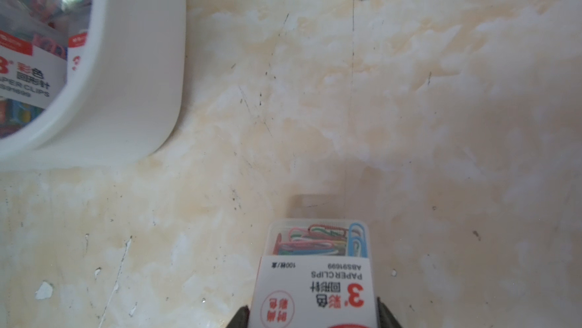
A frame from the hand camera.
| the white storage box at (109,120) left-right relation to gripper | left |
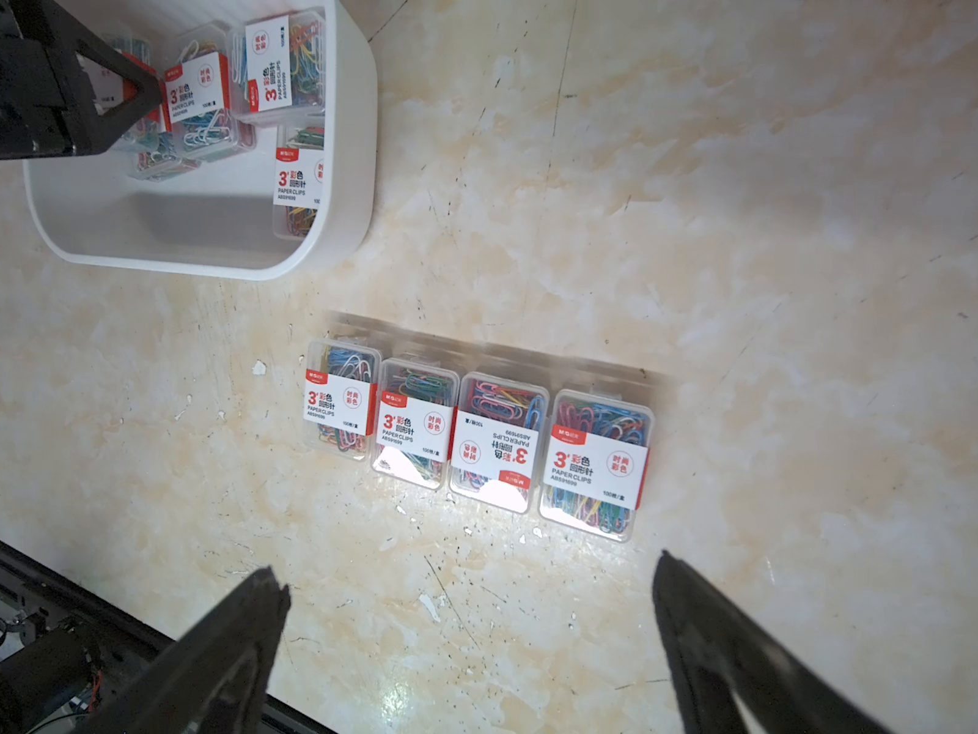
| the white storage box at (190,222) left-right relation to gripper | left |
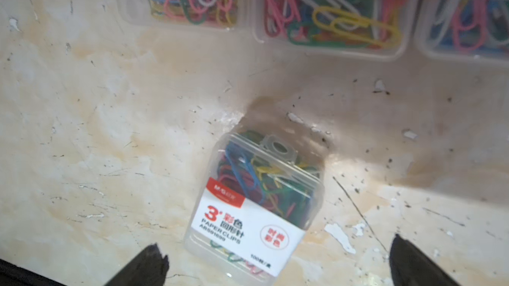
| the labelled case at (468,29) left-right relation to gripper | right |
